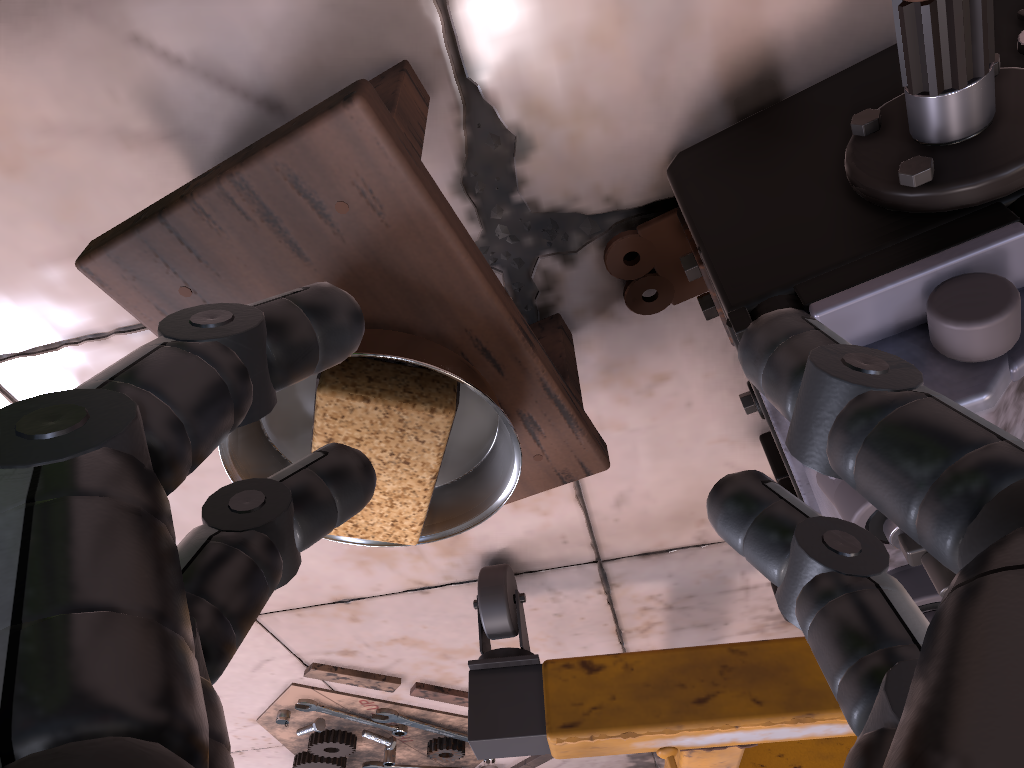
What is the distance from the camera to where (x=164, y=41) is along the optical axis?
33.5 centimetres

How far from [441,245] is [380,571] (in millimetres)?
488

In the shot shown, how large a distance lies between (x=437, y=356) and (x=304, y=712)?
33.11 inches

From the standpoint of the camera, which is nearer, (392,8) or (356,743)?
(392,8)

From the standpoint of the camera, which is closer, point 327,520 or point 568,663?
point 327,520

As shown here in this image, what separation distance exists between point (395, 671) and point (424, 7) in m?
0.788

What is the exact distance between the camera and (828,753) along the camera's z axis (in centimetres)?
74.0

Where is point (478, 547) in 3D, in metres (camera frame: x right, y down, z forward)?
(-0.034, 0.166, 0.668)

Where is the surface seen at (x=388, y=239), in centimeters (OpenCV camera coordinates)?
(-5.5, -6.4, 29.1)

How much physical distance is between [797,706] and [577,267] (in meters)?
0.429

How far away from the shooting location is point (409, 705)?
0.944 m

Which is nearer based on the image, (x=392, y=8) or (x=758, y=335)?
(x=758, y=335)

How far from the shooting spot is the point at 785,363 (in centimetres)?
11.0

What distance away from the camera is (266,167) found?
266 mm

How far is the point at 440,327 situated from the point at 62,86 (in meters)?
0.241

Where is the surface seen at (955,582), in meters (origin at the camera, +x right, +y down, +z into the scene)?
(0.044, 0.020, 0.065)

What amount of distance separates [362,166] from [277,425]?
155 millimetres

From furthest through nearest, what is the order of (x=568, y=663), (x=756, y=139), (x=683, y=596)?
(x=683, y=596), (x=568, y=663), (x=756, y=139)

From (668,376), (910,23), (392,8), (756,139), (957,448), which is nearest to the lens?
(957,448)

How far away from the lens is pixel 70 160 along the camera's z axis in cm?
37.6

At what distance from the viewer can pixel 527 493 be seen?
1.387ft

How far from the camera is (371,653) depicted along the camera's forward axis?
32.54 inches

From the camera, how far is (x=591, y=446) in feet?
1.290
